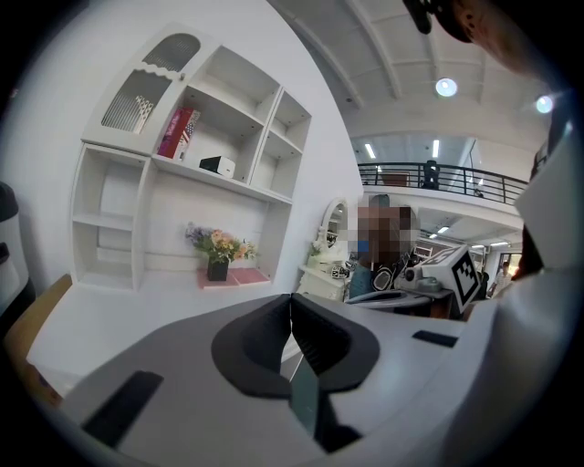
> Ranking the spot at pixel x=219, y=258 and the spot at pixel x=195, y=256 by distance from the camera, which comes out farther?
spot at pixel x=195, y=256
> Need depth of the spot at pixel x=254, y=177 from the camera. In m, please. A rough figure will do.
0.61
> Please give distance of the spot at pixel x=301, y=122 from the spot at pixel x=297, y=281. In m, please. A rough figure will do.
1.42
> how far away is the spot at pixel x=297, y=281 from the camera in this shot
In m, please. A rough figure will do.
1.39
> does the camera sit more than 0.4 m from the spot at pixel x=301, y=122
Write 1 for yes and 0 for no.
1
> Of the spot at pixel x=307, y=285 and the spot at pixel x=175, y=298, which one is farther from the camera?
spot at pixel x=307, y=285
